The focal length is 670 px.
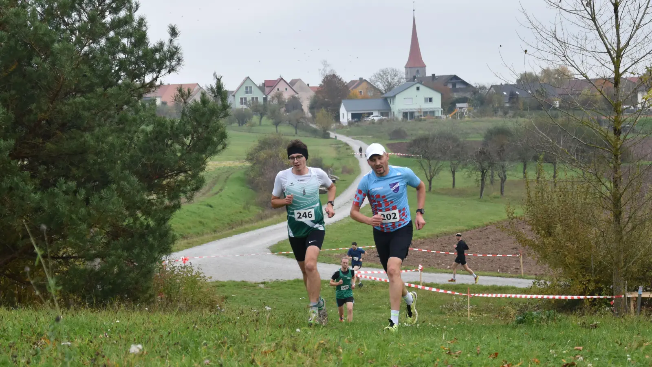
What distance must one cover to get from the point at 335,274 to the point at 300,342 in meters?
6.90

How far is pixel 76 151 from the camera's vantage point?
11781 mm

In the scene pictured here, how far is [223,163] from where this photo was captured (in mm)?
72938

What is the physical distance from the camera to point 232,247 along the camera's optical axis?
32031 millimetres

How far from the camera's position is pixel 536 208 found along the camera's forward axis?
1725cm

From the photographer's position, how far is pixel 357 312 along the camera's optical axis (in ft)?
56.8

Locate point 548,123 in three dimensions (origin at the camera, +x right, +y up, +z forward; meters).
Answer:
(4.14, 1.11, 12.44)

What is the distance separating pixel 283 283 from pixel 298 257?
13.8 metres

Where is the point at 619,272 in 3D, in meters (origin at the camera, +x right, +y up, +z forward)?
(5.77, -1.74, 13.16)

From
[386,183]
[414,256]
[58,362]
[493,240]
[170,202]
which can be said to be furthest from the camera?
[493,240]

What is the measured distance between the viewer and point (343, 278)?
12.4 meters

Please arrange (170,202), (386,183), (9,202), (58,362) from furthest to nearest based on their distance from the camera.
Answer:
(170,202) → (9,202) → (386,183) → (58,362)

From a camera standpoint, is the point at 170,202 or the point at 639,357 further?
the point at 170,202

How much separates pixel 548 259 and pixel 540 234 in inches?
27.8

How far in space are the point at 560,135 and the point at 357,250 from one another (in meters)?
7.84

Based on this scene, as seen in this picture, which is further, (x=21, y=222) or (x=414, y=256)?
(x=414, y=256)

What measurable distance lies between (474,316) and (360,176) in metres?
45.9

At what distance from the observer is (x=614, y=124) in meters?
12.1

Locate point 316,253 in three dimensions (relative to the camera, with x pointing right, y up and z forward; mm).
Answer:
(-125, -910, 8766)

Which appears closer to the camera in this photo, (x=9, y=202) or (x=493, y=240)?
(x=9, y=202)

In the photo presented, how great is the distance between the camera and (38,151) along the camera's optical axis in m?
11.9

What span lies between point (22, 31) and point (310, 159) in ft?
189

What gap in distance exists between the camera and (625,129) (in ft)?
41.3
